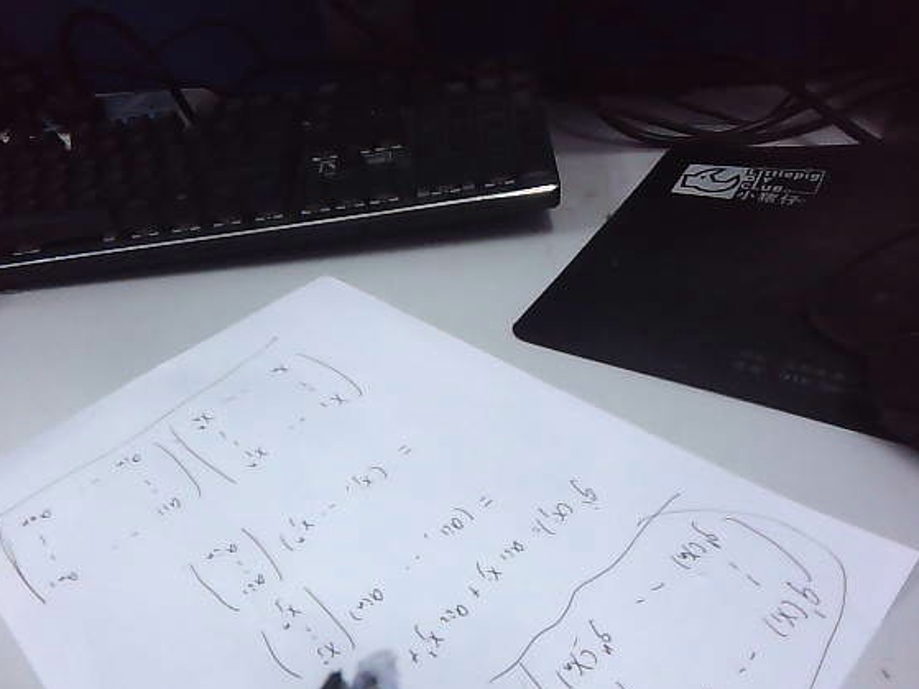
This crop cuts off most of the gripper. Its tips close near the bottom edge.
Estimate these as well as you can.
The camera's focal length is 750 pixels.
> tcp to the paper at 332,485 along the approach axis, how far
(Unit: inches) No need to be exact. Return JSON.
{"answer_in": 6}
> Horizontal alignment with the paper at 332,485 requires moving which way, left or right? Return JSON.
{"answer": "left"}
